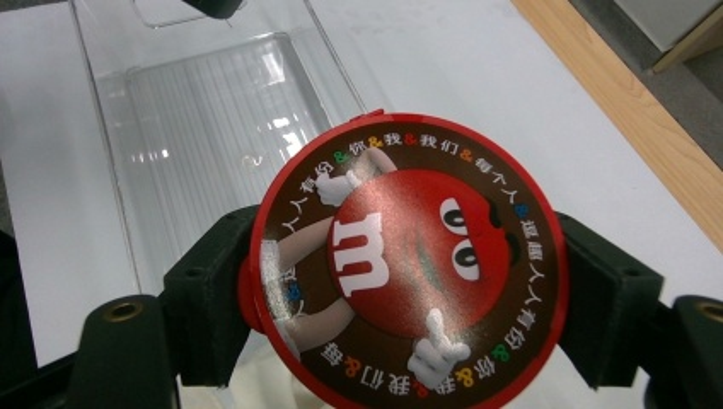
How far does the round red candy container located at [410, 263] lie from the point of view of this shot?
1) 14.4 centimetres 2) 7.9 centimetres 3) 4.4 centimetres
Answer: 2
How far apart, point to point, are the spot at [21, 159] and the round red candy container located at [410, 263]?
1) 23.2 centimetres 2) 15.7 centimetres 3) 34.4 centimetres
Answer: 3
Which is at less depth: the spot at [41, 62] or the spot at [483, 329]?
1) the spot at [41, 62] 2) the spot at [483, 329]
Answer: 2
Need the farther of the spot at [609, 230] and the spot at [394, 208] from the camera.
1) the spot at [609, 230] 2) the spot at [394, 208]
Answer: 1
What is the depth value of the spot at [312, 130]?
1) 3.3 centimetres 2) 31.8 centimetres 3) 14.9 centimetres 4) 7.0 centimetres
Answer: 2
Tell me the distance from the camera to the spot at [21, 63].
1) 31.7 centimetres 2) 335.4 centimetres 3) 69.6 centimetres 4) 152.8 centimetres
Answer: 1
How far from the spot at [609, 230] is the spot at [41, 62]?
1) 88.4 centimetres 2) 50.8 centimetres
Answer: 2
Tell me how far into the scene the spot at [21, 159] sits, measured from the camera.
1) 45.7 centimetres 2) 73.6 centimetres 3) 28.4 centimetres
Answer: 3
